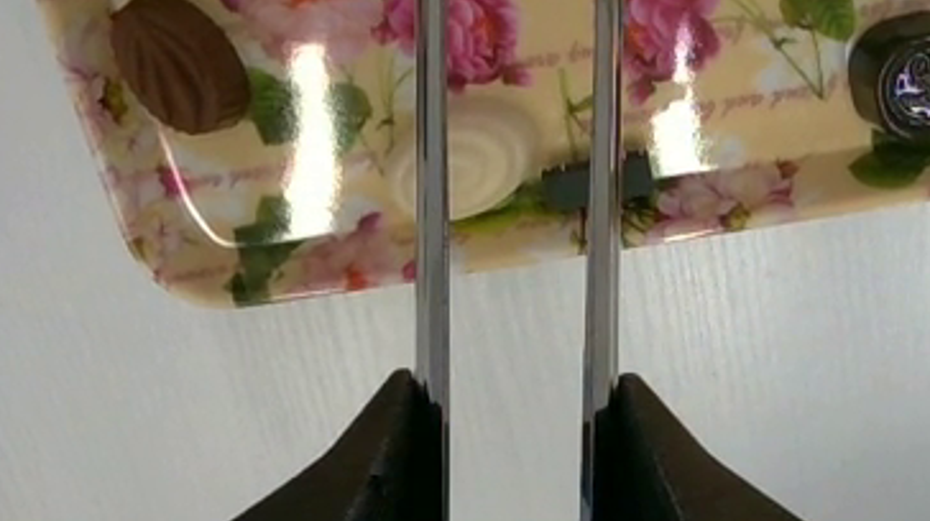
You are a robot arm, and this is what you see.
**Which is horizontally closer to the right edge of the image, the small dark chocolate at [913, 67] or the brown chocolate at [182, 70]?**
the small dark chocolate

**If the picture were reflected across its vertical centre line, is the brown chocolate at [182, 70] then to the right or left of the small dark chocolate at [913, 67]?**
right

